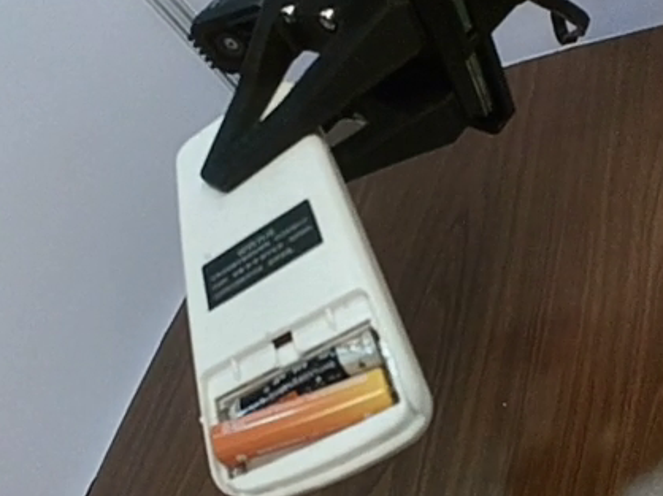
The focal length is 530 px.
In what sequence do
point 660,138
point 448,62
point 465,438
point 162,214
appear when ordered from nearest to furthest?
point 448,62 < point 465,438 < point 660,138 < point 162,214

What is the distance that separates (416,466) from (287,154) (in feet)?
0.862

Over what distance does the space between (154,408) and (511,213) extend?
459 mm

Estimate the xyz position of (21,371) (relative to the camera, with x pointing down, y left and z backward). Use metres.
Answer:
(0.147, 0.386, -0.574)

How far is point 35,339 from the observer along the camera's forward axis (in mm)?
595

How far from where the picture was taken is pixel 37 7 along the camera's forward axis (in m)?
0.634

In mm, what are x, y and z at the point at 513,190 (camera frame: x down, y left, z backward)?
(-51, -160, -451)

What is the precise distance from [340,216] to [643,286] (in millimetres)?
274

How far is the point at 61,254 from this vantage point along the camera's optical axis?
635 millimetres

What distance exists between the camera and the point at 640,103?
1.369 ft

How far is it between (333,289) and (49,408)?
0.620m

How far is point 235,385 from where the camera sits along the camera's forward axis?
0.403 ft

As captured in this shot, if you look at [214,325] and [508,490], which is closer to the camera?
[214,325]

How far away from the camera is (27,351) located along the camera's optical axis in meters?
0.584

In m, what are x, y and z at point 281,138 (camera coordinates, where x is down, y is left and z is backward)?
(-0.032, 0.015, -0.153)

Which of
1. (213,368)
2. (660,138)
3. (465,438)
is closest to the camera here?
(213,368)

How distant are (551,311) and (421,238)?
0.546 ft

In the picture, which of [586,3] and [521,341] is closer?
[521,341]

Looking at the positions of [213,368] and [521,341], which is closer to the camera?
[213,368]

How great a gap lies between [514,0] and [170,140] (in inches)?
26.74

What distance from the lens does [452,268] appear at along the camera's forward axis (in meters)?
0.437

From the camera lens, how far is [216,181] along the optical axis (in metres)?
0.158

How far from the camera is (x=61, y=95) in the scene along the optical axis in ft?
2.151
